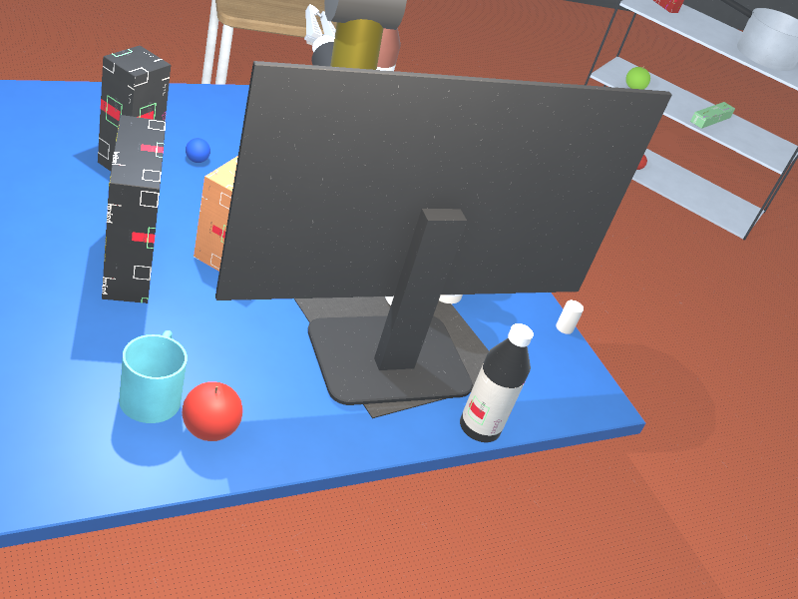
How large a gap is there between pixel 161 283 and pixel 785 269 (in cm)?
239.9

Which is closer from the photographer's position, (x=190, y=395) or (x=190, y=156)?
(x=190, y=395)

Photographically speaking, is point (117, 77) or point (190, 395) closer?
point (190, 395)

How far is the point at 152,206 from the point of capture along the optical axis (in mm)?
1267

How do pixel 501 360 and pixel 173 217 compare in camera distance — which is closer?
pixel 501 360

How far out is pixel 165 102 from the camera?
1549 mm

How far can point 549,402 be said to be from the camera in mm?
1427

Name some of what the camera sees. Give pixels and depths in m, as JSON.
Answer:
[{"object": "ball", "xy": [198, 150], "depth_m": 1.643}, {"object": "cylinder", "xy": [570, 316], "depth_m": 1.540}]

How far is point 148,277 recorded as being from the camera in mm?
1345

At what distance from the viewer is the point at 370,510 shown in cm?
200.6

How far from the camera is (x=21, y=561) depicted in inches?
68.08

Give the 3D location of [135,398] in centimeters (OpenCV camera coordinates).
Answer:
(-32.8, 12.3, 118.9)

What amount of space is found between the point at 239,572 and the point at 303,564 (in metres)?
0.126

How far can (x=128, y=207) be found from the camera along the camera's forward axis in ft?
4.145

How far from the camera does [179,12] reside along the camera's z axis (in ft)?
11.481

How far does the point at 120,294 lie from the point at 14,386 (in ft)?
0.696

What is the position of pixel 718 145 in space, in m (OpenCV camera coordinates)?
(1.258, -0.607, 3.768)

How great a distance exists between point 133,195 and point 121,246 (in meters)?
0.087
